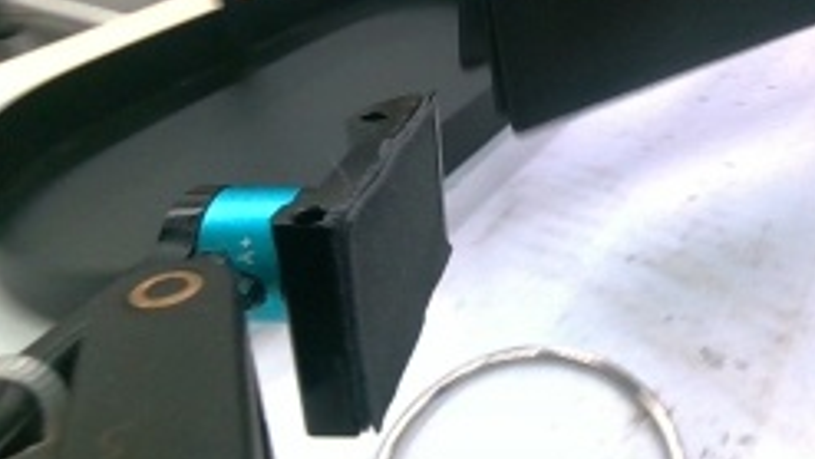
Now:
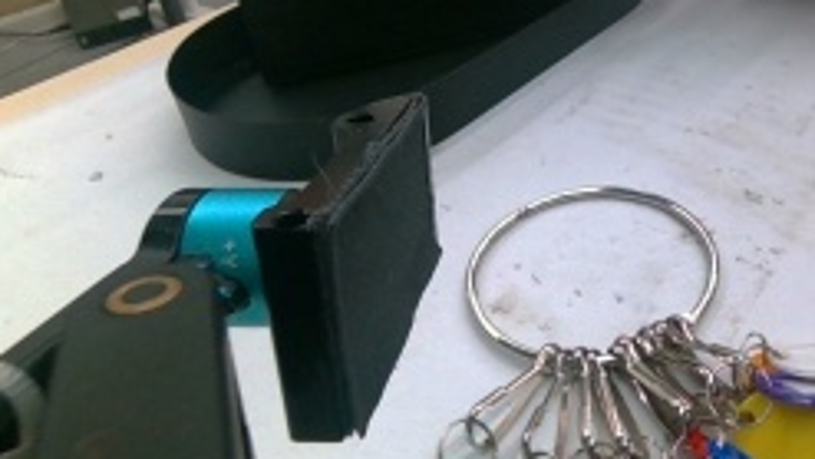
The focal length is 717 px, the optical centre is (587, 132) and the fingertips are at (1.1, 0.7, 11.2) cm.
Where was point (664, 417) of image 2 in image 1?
out of view
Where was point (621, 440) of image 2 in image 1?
out of view
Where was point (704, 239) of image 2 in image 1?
[661, 423]
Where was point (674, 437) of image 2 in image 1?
out of view
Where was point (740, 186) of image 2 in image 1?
[696, 342]
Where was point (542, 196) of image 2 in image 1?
[464, 364]
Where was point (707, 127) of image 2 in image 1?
[651, 254]
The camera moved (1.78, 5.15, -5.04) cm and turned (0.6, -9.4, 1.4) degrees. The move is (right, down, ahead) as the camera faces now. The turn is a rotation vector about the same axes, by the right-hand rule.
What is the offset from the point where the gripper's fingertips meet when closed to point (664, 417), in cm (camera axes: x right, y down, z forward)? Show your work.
Same point in image 1: out of view, so can't triangulate
Estimated depth ≈ 19.3 cm
Right of the camera = (x - centre x) * depth / focal length = (664 - 587) * 19.3 / 717 = 2.1 cm
Down from the camera = (y - centre y) * depth / focal length = (417 - 132) * 19.3 / 717 = 7.7 cm
Offset = (right, down, depth) - fingertips = (2.1, 7.7, 19.3) - (1.1, 0.7, 11.2) = (1.0, 7.0, 8.1) cm
Between the fingers? no
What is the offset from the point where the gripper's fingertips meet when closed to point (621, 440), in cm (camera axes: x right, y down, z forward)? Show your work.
Same point in image 1: out of view, so can't triangulate
Estimated depth ≈ 18.7 cm
Right of the camera = (x - centre x) * depth / focal length = (621 - 587) * 18.7 / 717 = 0.9 cm
Down from the camera = (y - centre y) * depth / focal length = (440 - 132) * 18.7 / 717 = 8.0 cm
Offset = (right, down, depth) - fingertips = (0.9, 8.0, 18.7) - (1.1, 0.7, 11.2) = (-0.2, 7.3, 7.5) cm
Between the fingers? no
